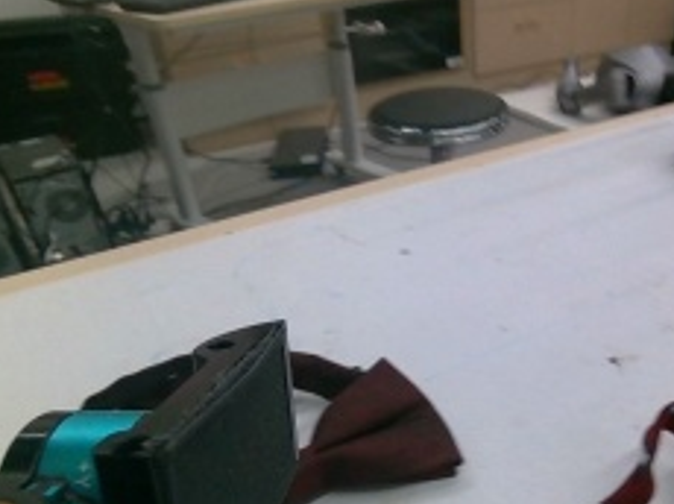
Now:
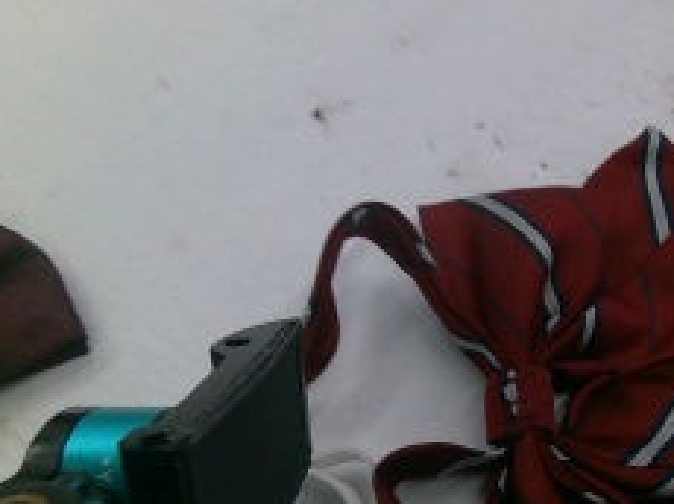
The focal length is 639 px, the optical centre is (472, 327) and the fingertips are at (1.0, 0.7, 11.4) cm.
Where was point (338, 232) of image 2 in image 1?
[665, 414]
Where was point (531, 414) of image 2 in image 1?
out of view
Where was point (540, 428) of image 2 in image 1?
out of view
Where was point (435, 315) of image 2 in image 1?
out of view
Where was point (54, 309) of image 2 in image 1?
[444, 438]
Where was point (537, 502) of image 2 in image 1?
out of view
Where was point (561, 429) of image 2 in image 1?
out of view
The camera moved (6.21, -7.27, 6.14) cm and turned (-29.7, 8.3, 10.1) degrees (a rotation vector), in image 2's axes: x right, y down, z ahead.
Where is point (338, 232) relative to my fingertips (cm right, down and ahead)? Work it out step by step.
Match in image 1: (665, 414)
Lens distortion: small
Without the rotation = (665, 414) rotated by (29.7, -8.3, -10.1) degrees = (559, 44)
Parallax in x = 559 − 338 = 221 px
Pixels from centre = 559 − 472 = 87 px
Depth = (focal length × move right − pixels from centre × move ahead) / parallax = (639 × 6.21 − 87 × 6.14) / 221 = (3968.19 − 534.18) / 221 = 3434.01 / 221 = 15.5 cm
Right of the camera = (x − centre x) × depth / focal length = (338 − 472) × 15.5 / 639 = -3.3 cm
Down from the camera = (y − centre y) × depth / focal length = (232 − 327) × 15.5 / 639 = -2.3 cm
From the fingertips = (right, down, depth) − fingertips = (-3.3, -2.3, 15.5) − (1.0, 0.7, 11.4) = (-4.3, -3.0, 4.1) cm
If I closed now, would that point be between the fingertips? no
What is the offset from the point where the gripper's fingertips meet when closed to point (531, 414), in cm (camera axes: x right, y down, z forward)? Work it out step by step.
Match in image 1: out of view, so can't triangulate
Depth by eye ≈ 14.4 cm
Right of the camera = (x − centre x) × depth / focal length = (531 − 472) × 14.4 / 639 = 1.3 cm
Down from the camera = (y − centre y) × depth / focal length = (414 − 327) × 14.4 / 639 = 2.0 cm
From the fingertips = (right, down, depth) − fingertips = (1.3, 2.0, 14.4) − (1.0, 0.7, 11.4) = (0.3, 1.3, 3.0) cm
If I closed now, would that point be between the fingertips? no
